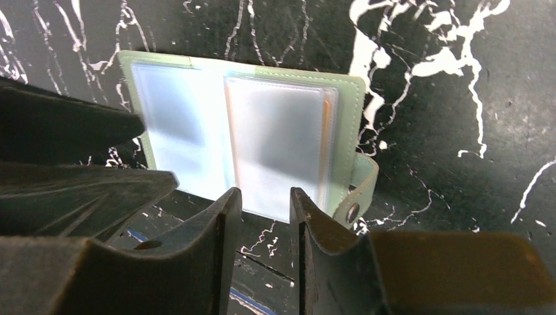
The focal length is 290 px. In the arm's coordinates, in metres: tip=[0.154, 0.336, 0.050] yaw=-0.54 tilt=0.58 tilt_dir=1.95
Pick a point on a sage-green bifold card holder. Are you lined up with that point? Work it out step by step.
Sage-green bifold card holder: pixel (252, 125)
Where the gripper would land: (289, 164)
Gap right in the picture: about -0.025 m
Gap up in the picture: about 0.022 m
Picture right, in the arm's axes = (cos(yaw), sin(yaw)) = (cos(-0.54), sin(-0.54)) = (0.858, -0.514)
Picture up, in the arm's axes = (-sin(yaw), cos(yaw)) = (0.514, 0.858)
Move = gap right * picture right + gap up * picture up = -0.025 * (0.858, -0.514) + 0.022 * (0.514, 0.858) = (-0.010, 0.032) m
New position = tip + move = (0.154, 0.336) + (-0.010, 0.032) = (0.144, 0.368) m
Length of the move = sqrt((-0.010)^2 + 0.032^2) = 0.034 m
Lined up (within 0.02 m)? 0.034 >= 0.02, so no
